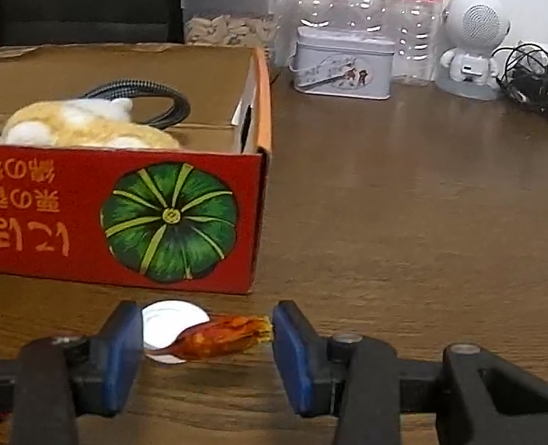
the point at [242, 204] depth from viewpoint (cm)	22
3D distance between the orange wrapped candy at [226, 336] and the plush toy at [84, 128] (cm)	13
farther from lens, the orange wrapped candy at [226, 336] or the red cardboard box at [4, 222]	red cardboard box
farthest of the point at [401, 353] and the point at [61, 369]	point at [401, 353]
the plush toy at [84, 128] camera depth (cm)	24
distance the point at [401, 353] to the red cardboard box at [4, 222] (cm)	18
